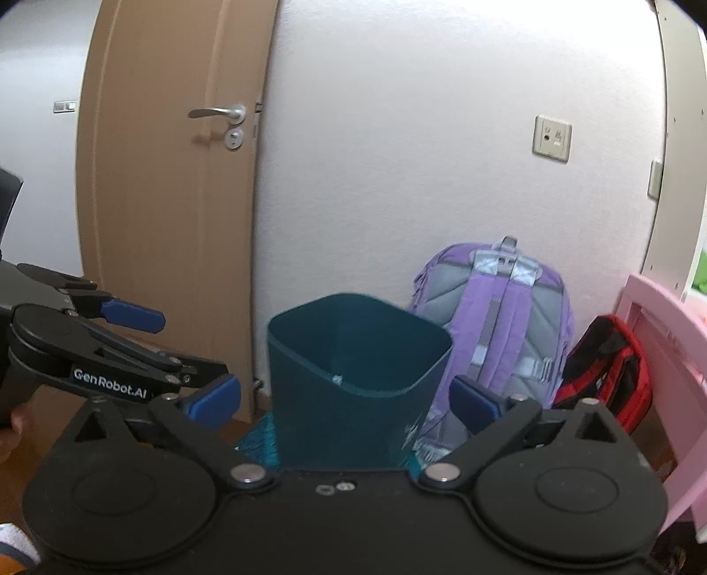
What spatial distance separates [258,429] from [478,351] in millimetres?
453

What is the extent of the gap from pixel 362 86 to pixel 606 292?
0.732 m

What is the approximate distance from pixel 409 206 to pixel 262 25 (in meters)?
0.606

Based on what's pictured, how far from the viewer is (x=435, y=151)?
0.648 metres

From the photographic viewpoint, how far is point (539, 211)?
1.951ft

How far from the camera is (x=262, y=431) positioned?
1.953 feet

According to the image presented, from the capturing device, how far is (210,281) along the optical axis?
873 mm

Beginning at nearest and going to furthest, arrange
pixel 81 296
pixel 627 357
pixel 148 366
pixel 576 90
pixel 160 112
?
1. pixel 148 366
2. pixel 81 296
3. pixel 627 357
4. pixel 576 90
5. pixel 160 112

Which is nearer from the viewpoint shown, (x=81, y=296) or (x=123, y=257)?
(x=81, y=296)

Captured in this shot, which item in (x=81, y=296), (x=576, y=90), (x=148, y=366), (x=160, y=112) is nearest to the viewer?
(x=148, y=366)

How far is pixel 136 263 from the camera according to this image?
892 mm

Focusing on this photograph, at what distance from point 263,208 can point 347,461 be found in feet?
2.325

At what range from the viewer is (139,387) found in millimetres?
110

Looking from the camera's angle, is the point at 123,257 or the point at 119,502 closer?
the point at 119,502

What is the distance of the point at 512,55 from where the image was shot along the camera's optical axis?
1.627 ft

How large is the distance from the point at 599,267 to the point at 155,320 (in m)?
0.779

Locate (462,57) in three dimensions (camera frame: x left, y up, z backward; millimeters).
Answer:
(-245, 527, -542)

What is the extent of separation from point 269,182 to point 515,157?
621 mm

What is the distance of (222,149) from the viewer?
2.361ft

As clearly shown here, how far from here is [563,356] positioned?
539mm

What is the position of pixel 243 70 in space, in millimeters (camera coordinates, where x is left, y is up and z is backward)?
(264, 564, -636)

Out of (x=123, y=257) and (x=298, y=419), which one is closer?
(x=298, y=419)

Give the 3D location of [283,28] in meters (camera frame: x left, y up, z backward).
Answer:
(0.183, 0.736, -0.656)
